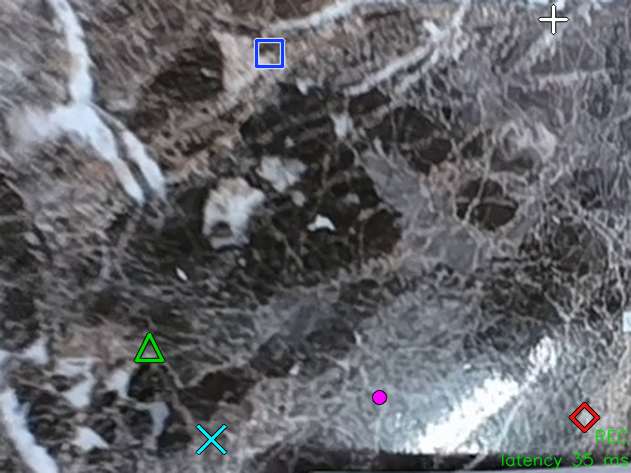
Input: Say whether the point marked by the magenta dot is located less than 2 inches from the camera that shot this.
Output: nope
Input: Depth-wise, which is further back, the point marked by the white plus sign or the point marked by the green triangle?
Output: the point marked by the white plus sign
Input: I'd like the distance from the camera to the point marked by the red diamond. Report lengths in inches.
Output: approx. 6.9 inches
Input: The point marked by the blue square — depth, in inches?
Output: approx. 5.9 inches
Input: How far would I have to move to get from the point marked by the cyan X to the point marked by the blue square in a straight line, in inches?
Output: approx. 3.7 inches
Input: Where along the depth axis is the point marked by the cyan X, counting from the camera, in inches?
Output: approx. 5.6 inches
